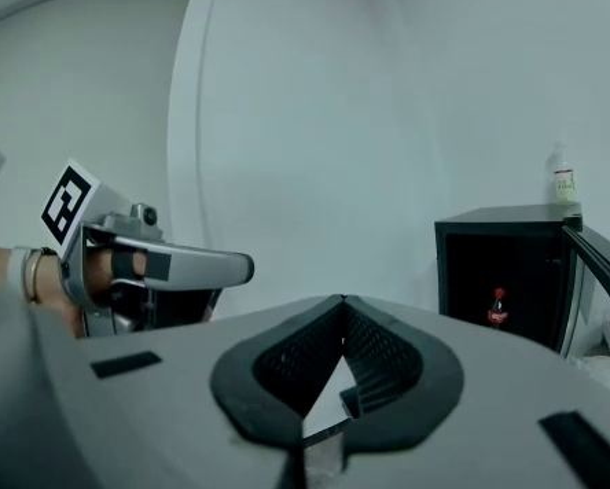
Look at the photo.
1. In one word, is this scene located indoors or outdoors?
Indoors
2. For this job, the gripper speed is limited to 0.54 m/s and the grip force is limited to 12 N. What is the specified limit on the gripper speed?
0.54 m/s
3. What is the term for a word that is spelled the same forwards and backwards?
Such a word is called a palindrome.
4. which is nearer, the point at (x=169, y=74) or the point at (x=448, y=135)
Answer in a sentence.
When the point at (x=169, y=74) and the point at (x=448, y=135) are compared by distance to the camera, the closer is the point at (x=169, y=74).
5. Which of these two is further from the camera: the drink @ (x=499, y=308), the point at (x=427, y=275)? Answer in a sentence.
Checking the drink @ (x=499, y=308) against the point at (x=427, y=275), the farther from the camera turns out to be the point at (x=427, y=275).
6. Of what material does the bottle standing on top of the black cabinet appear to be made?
Clear plastic
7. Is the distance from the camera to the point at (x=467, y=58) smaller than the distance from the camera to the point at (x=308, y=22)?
Yes.
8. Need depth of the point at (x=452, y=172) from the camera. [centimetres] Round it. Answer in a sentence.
The range from the camera to the point at (x=452, y=172) is 75 centimetres.
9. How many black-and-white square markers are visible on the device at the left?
One marker
